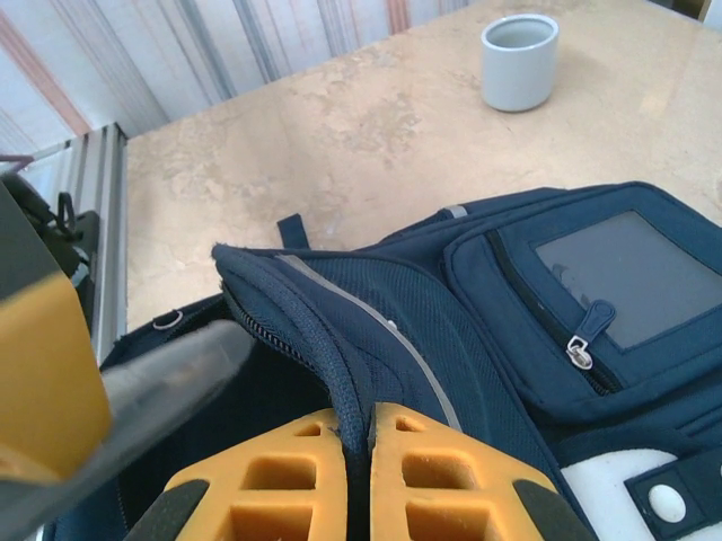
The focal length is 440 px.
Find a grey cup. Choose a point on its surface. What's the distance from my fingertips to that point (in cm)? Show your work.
Where the fingertips would meet: pixel (367, 436), depth ~ 9.4 cm
Grey cup: pixel (519, 62), depth ~ 42.6 cm
Ahead = object depth - fingertip depth = 42.6 - 9.4 = 33.2 cm
Right of the fingertips ~ 15.1 cm
Down from the fingertips ~ -23.7 cm
Distance = sqrt(ahead**2 + right**2 + down**2) = sqrt(33.2**2 + 15.1**2 + (-23.7)**2) = 43.5 cm
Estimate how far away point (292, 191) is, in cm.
48.1
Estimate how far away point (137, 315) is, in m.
0.420
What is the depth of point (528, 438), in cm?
18.9
